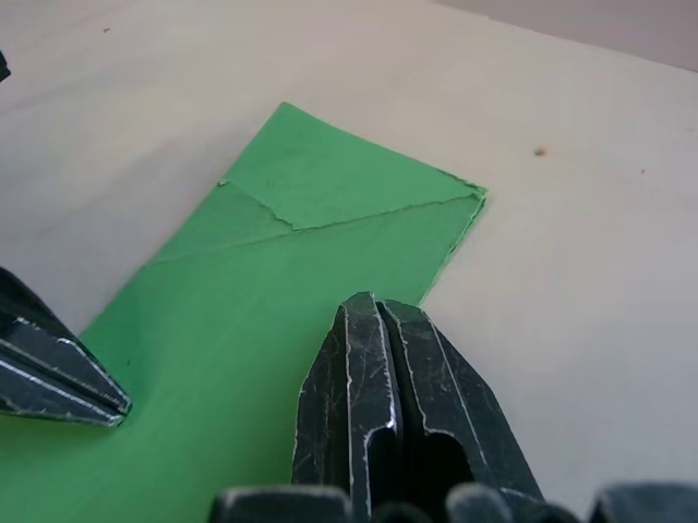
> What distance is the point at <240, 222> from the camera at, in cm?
13.1 centimetres.
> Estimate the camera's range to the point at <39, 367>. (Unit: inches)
3.6 inches.
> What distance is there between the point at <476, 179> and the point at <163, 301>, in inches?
3.8 inches.
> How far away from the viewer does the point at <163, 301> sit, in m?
0.119 metres.
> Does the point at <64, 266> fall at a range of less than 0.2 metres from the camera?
Yep.
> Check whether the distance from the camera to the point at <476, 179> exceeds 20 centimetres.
Nope.
